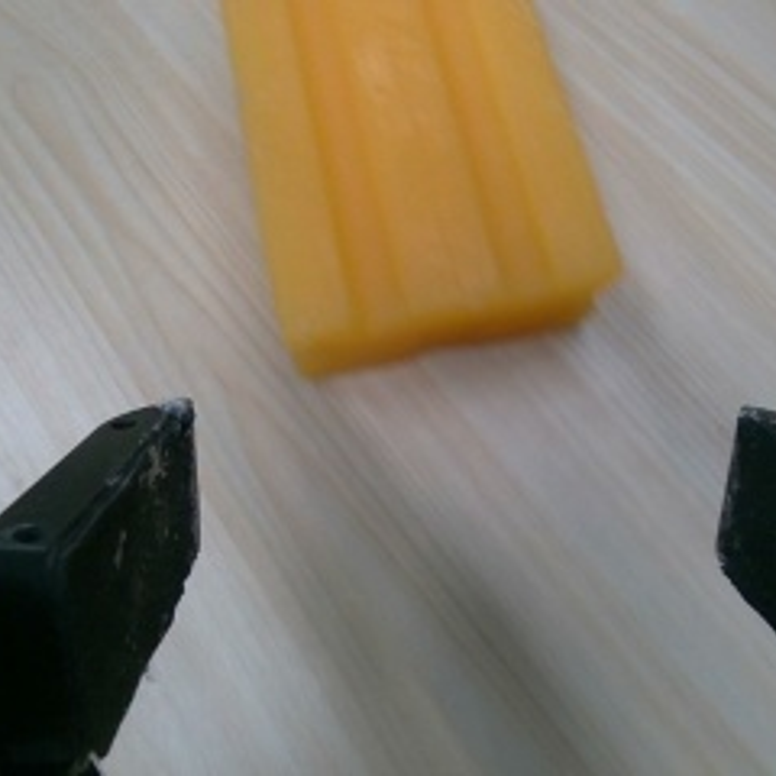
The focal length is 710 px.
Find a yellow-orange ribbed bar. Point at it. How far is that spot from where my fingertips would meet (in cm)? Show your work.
Where the fingertips would meet: at (445, 428), depth: about 11.2 cm
Yellow-orange ribbed bar: at (441, 244), depth: about 14.9 cm
Ahead = object depth - fingertip depth = 14.9 - 11.2 = 3.7 cm
Right of the fingertips: about 0.2 cm
Down from the fingertips: about -3.7 cm
Straight-line distance = sqrt(ahead^2 + right^2 + down^2) = sqrt(3.7^2 + 0.2^2 + (-3.7)^2) = 5.2 cm
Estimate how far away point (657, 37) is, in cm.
19.3
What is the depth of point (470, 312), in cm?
14.7
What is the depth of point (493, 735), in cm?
14.9
